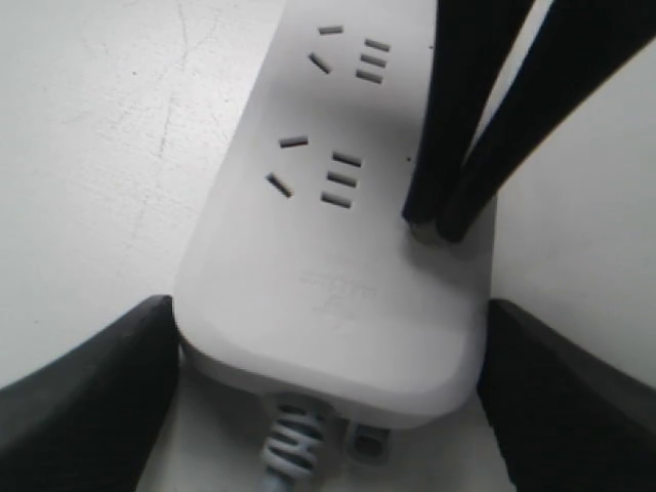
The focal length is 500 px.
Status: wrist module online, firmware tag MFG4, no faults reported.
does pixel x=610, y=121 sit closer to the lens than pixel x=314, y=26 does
No.

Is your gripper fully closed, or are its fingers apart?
Open, with its fingers apart

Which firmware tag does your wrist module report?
The wrist module reports firmware tag MFG4.

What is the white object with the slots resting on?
A pale, flat surface

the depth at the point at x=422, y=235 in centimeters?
10.9 cm.

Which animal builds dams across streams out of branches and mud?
Beavers build dams across streams out of branches and mud.

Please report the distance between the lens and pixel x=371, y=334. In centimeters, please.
9.9 cm.

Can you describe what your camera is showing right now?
A white power strip with two visible sets of socket slots lies on a pale surface, with dark gripper fingers around its near end and two more dark prongs reaching in from the upper right.

